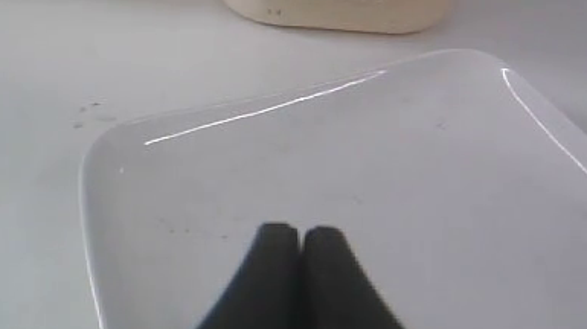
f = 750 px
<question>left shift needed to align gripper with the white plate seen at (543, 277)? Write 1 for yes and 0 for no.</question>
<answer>0</answer>
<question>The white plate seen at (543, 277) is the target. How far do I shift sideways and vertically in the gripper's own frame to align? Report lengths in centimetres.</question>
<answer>right by 10.5 centimetres; down by 11.9 centimetres</answer>
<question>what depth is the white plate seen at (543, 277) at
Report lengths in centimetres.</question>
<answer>32.0 centimetres</answer>
